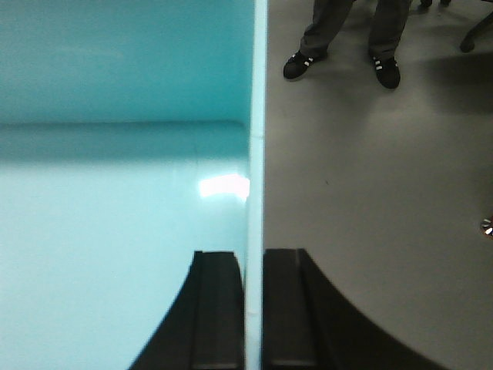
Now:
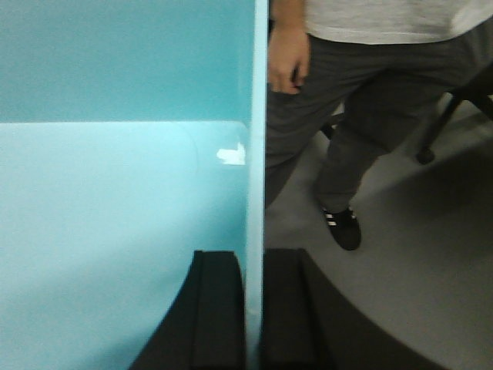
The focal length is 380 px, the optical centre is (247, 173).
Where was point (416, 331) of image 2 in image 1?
[397, 274]
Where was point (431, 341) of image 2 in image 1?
[411, 282]
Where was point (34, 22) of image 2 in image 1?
out of view
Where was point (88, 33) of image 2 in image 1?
out of view
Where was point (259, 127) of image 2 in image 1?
moved
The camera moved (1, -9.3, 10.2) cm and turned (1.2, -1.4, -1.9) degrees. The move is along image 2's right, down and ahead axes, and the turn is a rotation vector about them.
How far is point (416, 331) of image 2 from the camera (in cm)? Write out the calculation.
In image 1: (397, 274)
Lens distortion: small
Corrected for the turn = (397, 274) rotated by (-1.2, 1.4, 1.9) degrees = (405, 289)
Disparity in y = 289 - 331 = -42 px
Pixels from centre = 289 - 173 = 116 px
Depth = (focal length * move down - pixels from centre * move ahead) / disparity = (380 * (-9.3) - 116 * 10.2) / (-42) = (-3534 - 1183.2) / (-42) = -4717.2 / (-42) = 112.3 cm
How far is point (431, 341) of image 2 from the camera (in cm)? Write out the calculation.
In image 1: (411, 282)
Lens distortion: small
Corrected for the turn = (411, 282) rotated by (-1.2, 1.4, 1.9) degrees = (419, 298)
Disparity in y = 298 - 341 = -43 px
Pixels from centre = 298 - 173 = 125 px
Depth = (focal length * move down - pixels from centre * move ahead) / disparity = (380 * (-9.3) - 125 * 10.2) / (-43) = (-3534 - 1275) / (-43) = -4809 / (-43) = 111.8 cm
